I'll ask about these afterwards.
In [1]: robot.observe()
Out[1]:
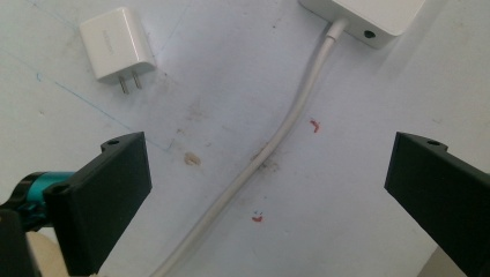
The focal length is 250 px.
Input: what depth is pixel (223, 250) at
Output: 8.8 inches
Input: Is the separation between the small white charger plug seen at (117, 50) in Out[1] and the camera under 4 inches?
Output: no
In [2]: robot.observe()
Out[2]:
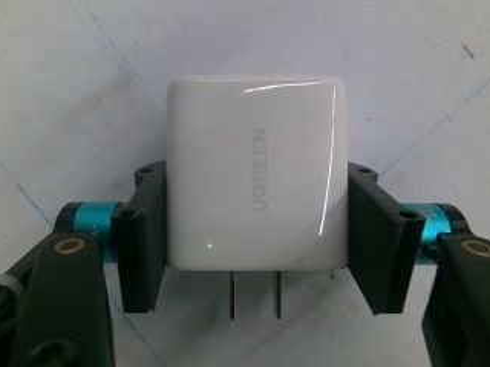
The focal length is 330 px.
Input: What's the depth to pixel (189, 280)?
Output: 4.2 inches
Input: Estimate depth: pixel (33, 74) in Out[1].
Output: 9.2 inches
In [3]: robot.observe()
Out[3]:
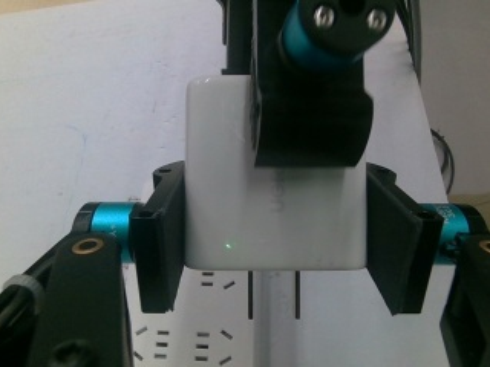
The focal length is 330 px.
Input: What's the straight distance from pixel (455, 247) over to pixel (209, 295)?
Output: 6.0 inches
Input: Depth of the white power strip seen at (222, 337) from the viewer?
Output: 7.5 inches
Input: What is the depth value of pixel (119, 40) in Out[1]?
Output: 7.8 inches
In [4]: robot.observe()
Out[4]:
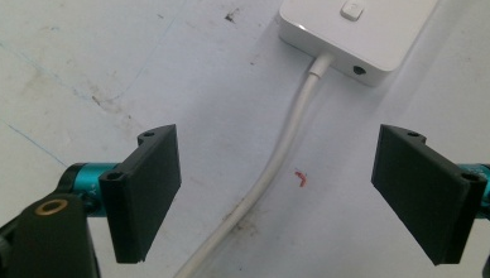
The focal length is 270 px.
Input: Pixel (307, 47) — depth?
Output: 7.6 inches
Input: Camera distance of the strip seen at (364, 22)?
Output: 6.8 inches
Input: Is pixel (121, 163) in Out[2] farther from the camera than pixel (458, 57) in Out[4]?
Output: no
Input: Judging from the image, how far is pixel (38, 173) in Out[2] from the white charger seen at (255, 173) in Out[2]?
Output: 3.0 inches
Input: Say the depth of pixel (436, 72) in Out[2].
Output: 4.5 inches
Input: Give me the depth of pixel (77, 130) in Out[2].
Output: 4.2 inches
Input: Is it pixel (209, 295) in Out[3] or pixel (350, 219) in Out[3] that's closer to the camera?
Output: pixel (350, 219) in Out[3]
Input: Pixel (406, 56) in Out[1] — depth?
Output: 8.2 inches
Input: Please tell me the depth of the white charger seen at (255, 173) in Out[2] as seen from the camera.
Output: 3.0 inches
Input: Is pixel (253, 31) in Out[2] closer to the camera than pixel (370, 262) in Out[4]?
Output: yes
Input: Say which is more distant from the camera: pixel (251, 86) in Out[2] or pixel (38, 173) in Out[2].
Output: pixel (38, 173) in Out[2]
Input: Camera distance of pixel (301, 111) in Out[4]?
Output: 7.6 inches
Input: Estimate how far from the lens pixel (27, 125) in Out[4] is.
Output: 8.9 inches
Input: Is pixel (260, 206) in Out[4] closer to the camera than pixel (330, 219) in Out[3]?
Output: no
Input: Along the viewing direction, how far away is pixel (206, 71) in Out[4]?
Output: 8.4 inches
